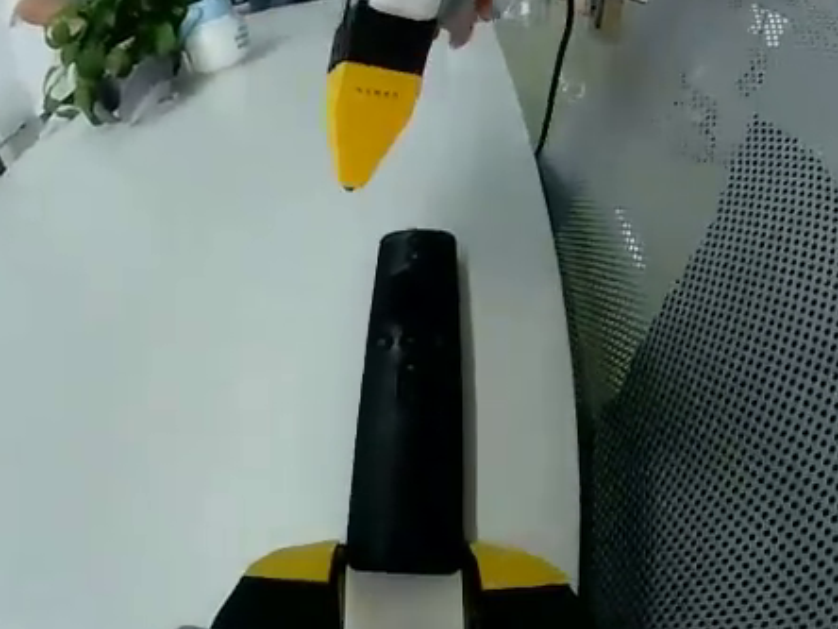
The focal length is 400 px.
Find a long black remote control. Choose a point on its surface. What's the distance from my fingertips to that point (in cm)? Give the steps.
Where the fingertips would meet: pixel (399, 496), depth ≈ 12.4 cm
Long black remote control: pixel (406, 493), depth ≈ 11.5 cm
Forward = object depth - fingertip depth = 11.5 - 12.4 = -0.9 cm
Right of the fingertips ≈ 0.2 cm
Down from the fingertips ≈ -0.5 cm
Total distance = √(forward² + right² + down²) = √((-0.9)² + 0.2² + (-0.5)²) = 1.0 cm
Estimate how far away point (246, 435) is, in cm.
15.3
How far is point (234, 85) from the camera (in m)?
0.408
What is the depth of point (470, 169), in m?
0.244
